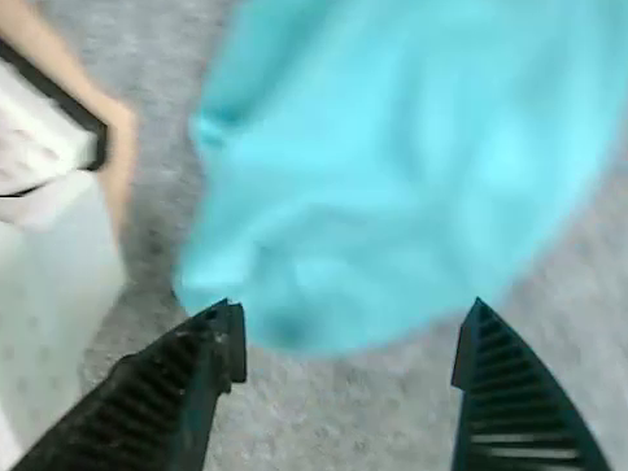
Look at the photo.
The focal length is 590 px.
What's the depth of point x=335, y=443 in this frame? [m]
approximately 0.249 meters
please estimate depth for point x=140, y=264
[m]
approximately 0.210 meters
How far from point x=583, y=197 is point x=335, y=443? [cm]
approximately 13.7 centimeters
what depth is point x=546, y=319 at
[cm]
approximately 21.4 centimeters
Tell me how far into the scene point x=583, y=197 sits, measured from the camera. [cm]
approximately 19.1 centimeters
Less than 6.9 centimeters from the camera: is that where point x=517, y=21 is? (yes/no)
no
